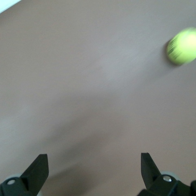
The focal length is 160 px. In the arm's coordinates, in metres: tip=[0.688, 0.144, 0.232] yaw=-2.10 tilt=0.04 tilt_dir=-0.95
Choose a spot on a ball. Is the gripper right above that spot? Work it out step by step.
Ball: at (186, 46)
Going straight down, the gripper lands at: (98, 115)
Offset right in the picture ≈ 0.191 m
Offset up in the picture ≈ 0.155 m
Picture right, in the arm's axes = (cos(yaw), sin(yaw)) = (cos(-2.10), sin(-2.10)) = (-0.505, -0.863)
Picture up, in the arm's axes = (-sin(yaw), cos(yaw)) = (0.863, -0.505)
Move = offset right * picture right + offset up * picture up = 0.191 * (-0.505, -0.863) + 0.155 * (0.863, -0.505) = (0.037, -0.243) m
Goal = tip + move = (0.688, 0.144) + (0.037, -0.243) = (0.725, -0.099) m
Length of the move = sqrt(0.037^2 + (-0.243)^2) = 0.246 m
Lined up (within 0.02 m)? 0.246 >= 0.02, so no
